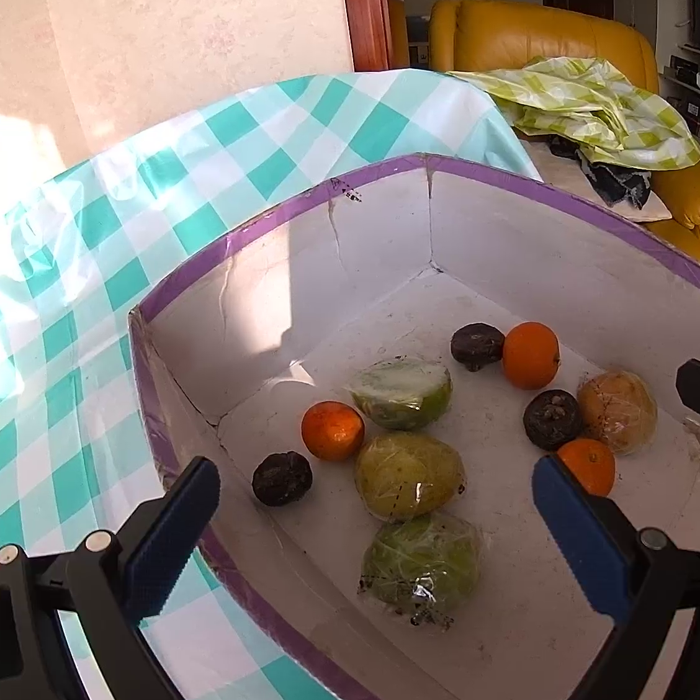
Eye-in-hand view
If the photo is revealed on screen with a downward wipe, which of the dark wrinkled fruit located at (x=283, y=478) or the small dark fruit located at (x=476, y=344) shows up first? The small dark fruit.
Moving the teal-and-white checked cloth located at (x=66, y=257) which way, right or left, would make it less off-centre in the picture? Right.
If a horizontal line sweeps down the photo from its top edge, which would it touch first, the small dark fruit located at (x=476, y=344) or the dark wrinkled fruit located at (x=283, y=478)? The small dark fruit.
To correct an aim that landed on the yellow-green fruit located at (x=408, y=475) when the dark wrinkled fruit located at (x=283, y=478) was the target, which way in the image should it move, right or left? Left.
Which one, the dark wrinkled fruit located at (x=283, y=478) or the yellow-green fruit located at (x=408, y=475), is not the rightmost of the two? The dark wrinkled fruit.
